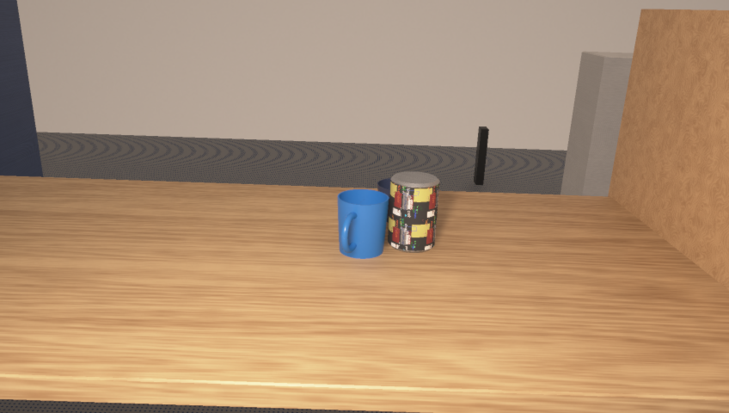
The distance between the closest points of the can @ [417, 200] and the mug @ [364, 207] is 0.8 cm.
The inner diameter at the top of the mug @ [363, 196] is 7.2 cm.
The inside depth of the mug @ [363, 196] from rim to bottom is 8.2 cm.
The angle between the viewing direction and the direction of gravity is 71°.
